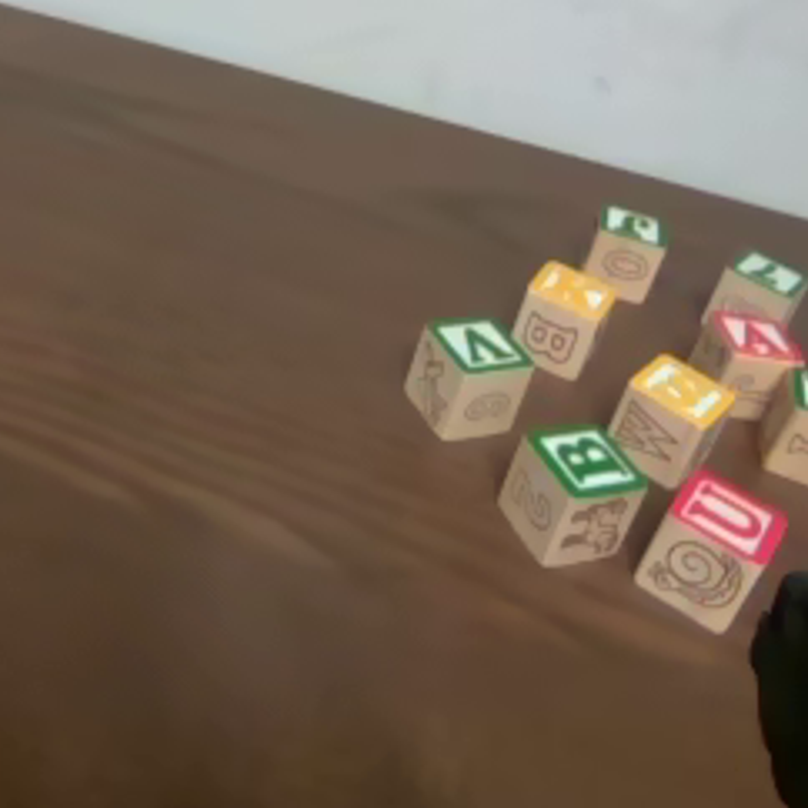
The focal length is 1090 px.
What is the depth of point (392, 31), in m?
0.608
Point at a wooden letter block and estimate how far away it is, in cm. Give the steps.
Pixel: (716, 539)
Edges: (678, 608), (742, 494)
Apparent size = sqrt((742 - 678)**2 + (608 - 494)**2) = 131 px
Actual size ~ 4.0 cm
Distance from the camera = focal length * actual size / apparent size = 1090 * 4.0 / 131 = 33.3 cm
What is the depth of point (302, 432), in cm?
37.2
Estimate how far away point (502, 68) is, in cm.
60.2
